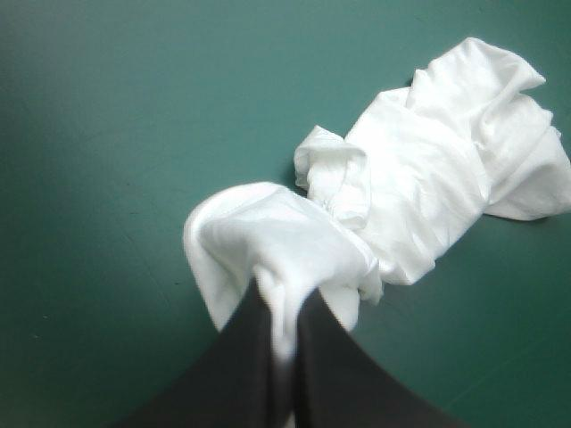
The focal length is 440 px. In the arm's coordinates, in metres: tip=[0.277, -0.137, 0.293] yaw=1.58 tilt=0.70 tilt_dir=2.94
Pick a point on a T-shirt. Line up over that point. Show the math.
T-shirt: at (428, 178)
Spot straight below the gripper: (236, 328)
Gap right in the image ≈ 0.143 m
Gap up in the image ≈ 0.105 m
Image right, in the arm's axes = (cos(yaw), sin(yaw)) = (cos(1.58), sin(1.58)) = (-0.009, 1.000)
Image up, in the arm's axes = (-sin(yaw), cos(yaw)) = (-1.000, -0.009)
Move = gap right · image right + gap up · image up = 0.143 · (-0.009, 1.000) + 0.105 · (-1.000, -0.009) = (-0.106, 0.142) m
Target = tip + move = (0.277, -0.137) + (-0.106, 0.142) = (0.171, 0.005) m
Distance to move = √((-0.106)² + 0.142²) = 0.177 m
Lined up before moving (within 0.02 m)? 0.177 ≥ 0.02, so no
